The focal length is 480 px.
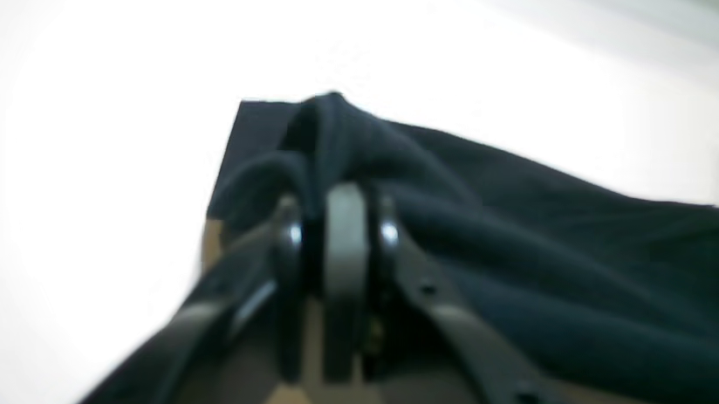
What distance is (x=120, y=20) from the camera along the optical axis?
31.9 centimetres

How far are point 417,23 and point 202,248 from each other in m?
0.27

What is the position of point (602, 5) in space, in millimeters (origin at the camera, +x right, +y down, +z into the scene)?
(247, -199, 524)

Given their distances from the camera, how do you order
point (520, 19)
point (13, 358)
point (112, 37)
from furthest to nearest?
point (520, 19)
point (112, 37)
point (13, 358)

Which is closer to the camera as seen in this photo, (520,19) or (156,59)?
(156,59)

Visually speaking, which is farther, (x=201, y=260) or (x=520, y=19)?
(x=520, y=19)

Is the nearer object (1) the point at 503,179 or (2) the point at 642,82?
(1) the point at 503,179

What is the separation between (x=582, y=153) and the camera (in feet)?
1.34

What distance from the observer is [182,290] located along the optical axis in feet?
0.81

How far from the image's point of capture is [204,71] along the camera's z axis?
32.2cm

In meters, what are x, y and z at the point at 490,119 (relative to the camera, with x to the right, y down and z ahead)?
(0.102, -0.064, 0.390)

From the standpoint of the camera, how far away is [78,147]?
0.27 metres

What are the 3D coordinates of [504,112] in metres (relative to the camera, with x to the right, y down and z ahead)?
(0.116, -0.071, 0.400)

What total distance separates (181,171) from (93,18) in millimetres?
128

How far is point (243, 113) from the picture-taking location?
313 mm

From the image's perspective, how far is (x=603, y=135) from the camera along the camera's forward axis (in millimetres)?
428

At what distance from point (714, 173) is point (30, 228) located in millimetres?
545

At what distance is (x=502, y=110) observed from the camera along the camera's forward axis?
0.40 metres

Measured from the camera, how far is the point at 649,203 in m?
0.38

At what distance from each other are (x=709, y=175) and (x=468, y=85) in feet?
0.81

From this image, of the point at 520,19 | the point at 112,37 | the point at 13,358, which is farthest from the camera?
the point at 520,19

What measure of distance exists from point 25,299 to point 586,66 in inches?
18.93

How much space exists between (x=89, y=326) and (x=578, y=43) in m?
0.48
